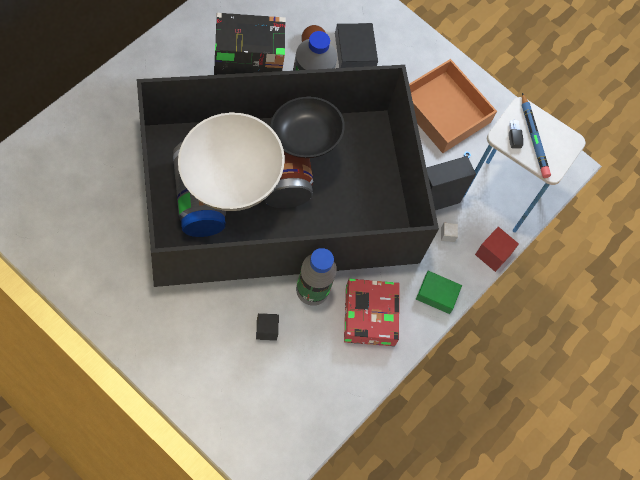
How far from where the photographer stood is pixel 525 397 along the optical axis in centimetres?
212.4

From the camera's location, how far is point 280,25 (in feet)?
4.636

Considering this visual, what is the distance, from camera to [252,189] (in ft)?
4.592

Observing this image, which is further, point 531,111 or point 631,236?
point 631,236

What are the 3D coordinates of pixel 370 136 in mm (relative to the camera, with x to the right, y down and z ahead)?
(76, -156, 1540)

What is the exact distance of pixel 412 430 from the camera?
206.6cm

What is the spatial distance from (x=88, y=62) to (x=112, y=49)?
55mm

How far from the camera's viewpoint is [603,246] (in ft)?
7.516

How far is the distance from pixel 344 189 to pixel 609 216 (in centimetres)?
103.6

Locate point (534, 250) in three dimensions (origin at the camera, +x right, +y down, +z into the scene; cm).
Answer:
(47.7, 2.3, 226.6)

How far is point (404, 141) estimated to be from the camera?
4.844 feet

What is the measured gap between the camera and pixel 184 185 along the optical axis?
140.6 cm

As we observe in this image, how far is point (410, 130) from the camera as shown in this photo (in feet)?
4.720

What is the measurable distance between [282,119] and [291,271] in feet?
0.705

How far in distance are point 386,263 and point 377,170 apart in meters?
0.154

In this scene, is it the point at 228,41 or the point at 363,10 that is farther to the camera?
the point at 363,10

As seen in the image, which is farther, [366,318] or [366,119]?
[366,119]
